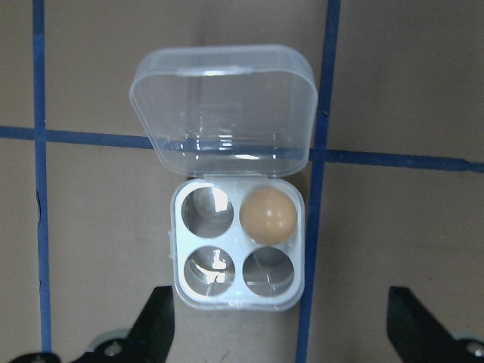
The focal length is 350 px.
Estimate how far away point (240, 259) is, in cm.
27.2
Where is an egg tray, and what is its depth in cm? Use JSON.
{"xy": [224, 270], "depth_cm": 29.2}
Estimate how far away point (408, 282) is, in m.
0.30
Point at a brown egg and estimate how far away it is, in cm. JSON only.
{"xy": [268, 211], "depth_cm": 23.7}
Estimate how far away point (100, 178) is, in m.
0.30
